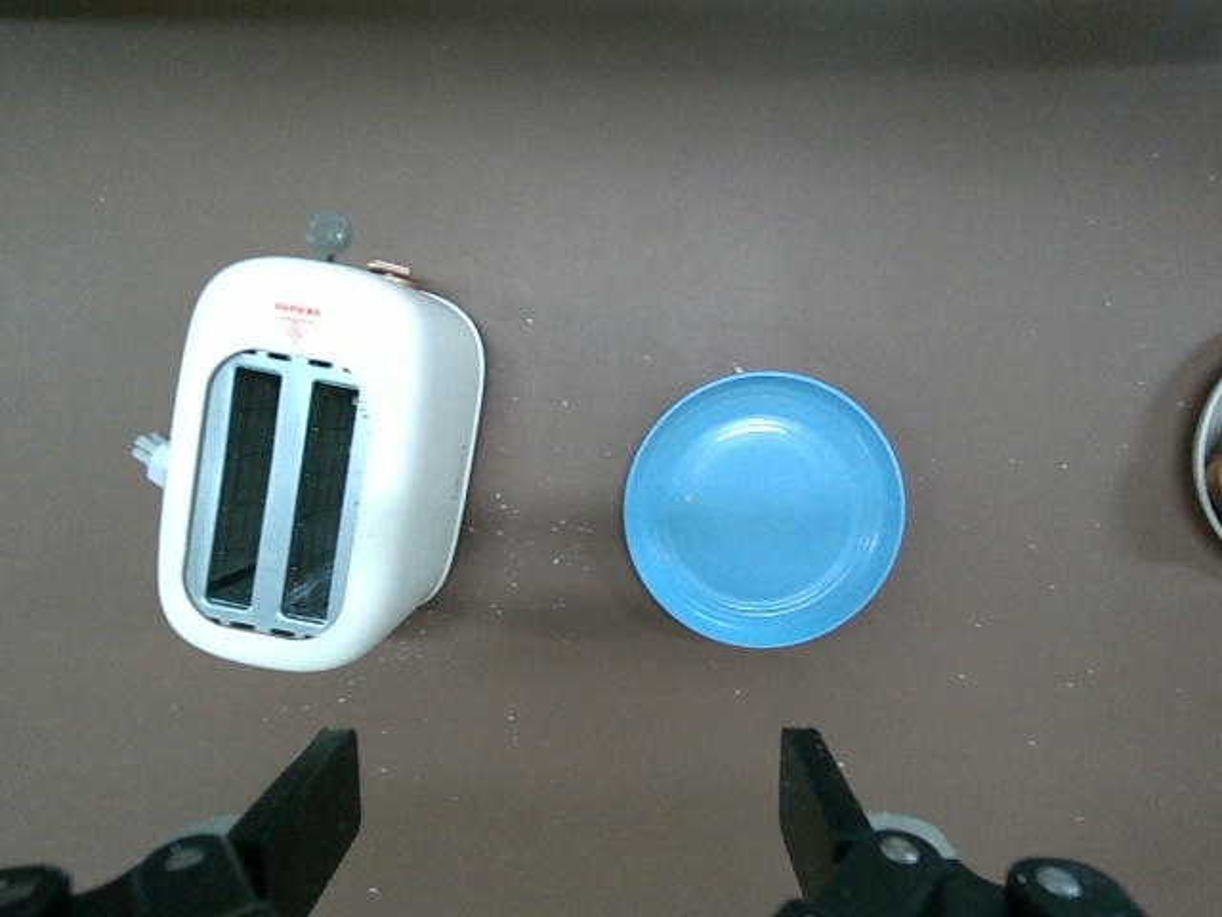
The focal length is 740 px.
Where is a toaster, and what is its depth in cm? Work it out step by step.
Pixel: (312, 467)
Opposite edges: (272, 668), (331, 261)
Size in the image = √((331 - 272)² + (668 - 261)²) = 411 px
True size ≈ 21.8 cm
Distance from the camera = focal length × true size / size in the image = 740 × 21.8 / 411 = 39.3 cm
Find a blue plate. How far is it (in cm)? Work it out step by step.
Pixel: (766, 486)
Opposite edges: (625, 510), (904, 510)
Size in the image = 904 - 625 = 279 px
True size ≈ 19.7 cm
Distance from the camera = focal length × true size / size in the image = 740 × 19.7 / 279 = 52.3 cm
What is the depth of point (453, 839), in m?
0.58
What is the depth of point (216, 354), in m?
0.38
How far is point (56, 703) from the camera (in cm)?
56.7
